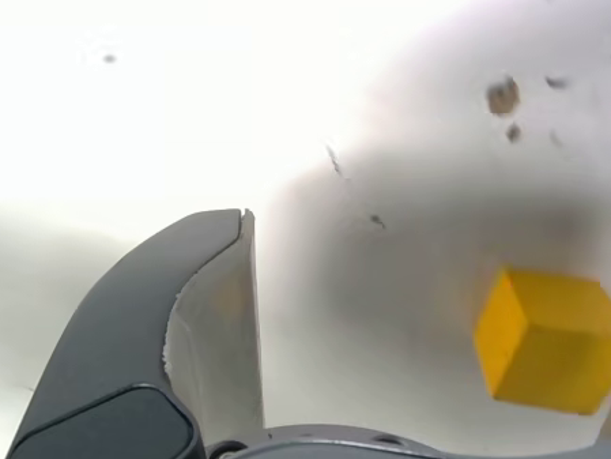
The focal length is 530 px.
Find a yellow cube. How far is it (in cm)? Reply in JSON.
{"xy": [555, 343], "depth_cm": 19.0}
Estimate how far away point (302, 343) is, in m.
0.26
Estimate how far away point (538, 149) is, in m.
0.20
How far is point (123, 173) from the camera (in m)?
0.23
